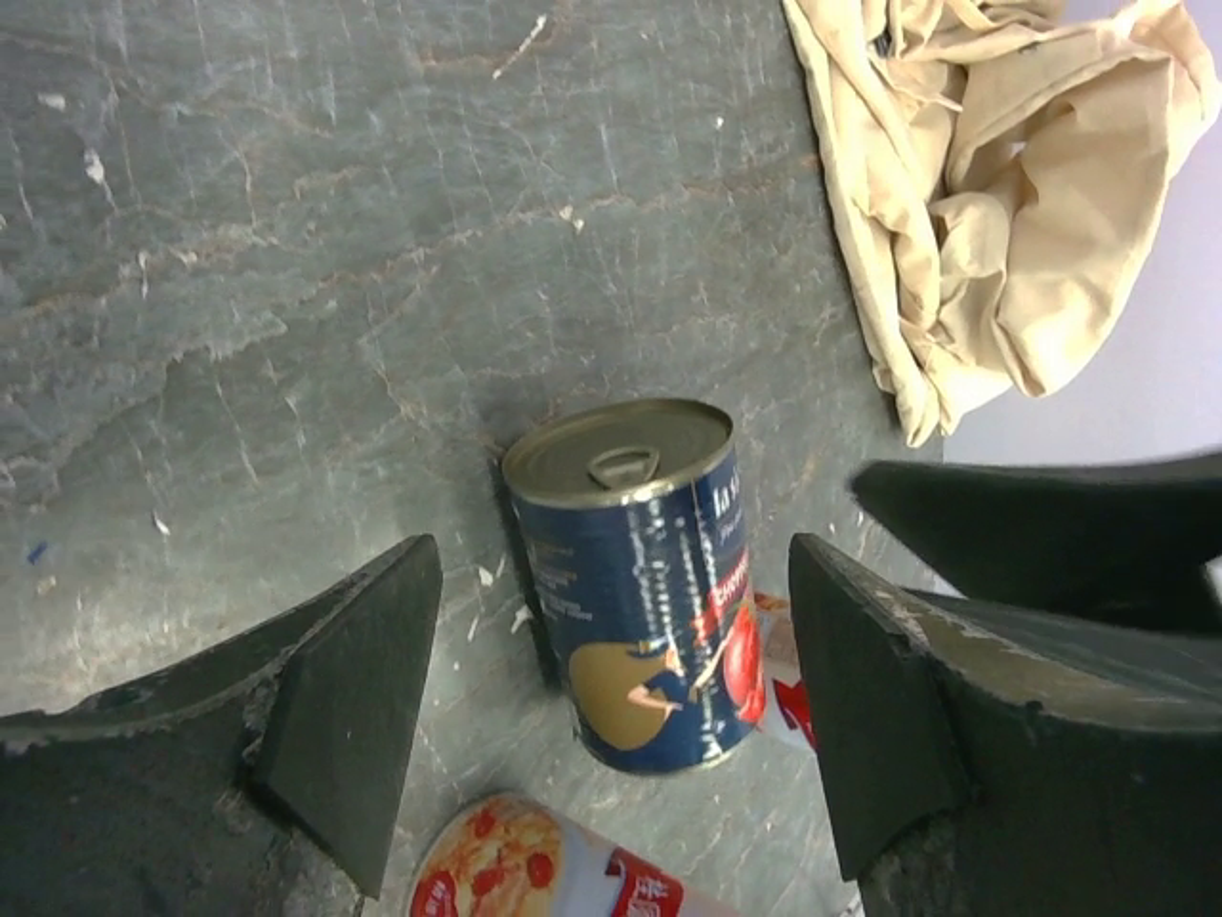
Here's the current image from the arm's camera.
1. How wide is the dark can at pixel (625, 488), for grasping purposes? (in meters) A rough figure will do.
Just about 0.07m.
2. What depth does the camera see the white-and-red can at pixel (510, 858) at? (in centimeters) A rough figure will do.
That's 23cm.
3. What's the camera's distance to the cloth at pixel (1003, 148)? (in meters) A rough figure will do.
It's roughly 0.45m from the lens.
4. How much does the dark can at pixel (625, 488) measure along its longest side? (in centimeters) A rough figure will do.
About 12cm, I think.
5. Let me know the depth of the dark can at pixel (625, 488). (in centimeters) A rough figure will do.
Estimated at 21cm.
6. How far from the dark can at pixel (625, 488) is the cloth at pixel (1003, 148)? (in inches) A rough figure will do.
I get 15in.
